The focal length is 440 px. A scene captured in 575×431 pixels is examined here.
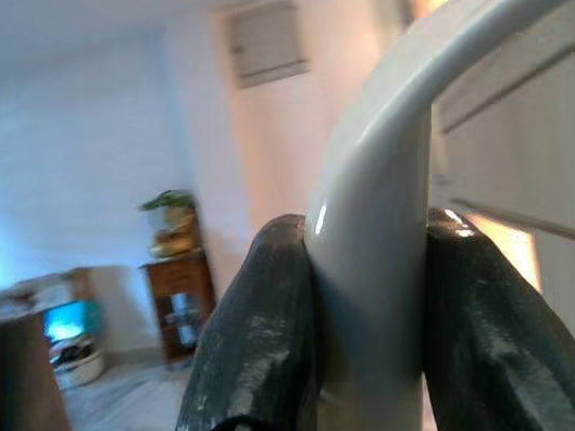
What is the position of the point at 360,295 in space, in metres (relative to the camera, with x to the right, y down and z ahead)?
(0.012, 0.013, 0.070)

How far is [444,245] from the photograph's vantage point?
0.069m

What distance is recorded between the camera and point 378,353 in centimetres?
7.4

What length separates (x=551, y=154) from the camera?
842mm

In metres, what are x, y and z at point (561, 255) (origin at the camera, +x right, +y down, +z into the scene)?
(0.566, 0.082, 0.892)

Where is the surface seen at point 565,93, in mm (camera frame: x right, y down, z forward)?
(506, -221, 788)

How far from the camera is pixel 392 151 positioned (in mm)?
61

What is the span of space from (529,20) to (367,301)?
0.170 ft

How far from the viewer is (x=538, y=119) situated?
0.856 m

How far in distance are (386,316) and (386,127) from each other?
1.20 inches

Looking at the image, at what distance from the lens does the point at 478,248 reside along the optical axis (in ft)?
0.219

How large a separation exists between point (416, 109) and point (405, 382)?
0.048m

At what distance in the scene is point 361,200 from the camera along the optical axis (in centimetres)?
6.4

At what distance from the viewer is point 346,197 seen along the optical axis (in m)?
0.065

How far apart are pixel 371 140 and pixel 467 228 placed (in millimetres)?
25

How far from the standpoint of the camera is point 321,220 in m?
0.068
